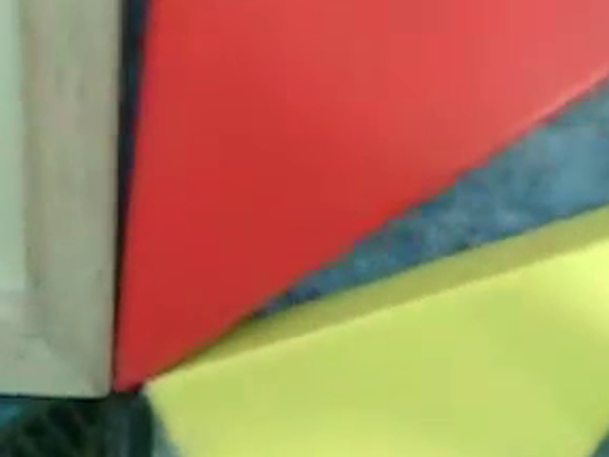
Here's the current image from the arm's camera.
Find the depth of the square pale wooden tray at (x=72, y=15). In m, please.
0.091 m

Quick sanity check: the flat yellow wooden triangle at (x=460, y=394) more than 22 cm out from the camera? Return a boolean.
false

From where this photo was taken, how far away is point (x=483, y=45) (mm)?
95 mm

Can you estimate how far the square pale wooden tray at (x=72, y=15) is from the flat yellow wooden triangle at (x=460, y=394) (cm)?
6.0 cm

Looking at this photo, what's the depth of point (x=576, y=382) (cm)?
11.0 cm

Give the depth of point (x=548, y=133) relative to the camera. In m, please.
0.107 m

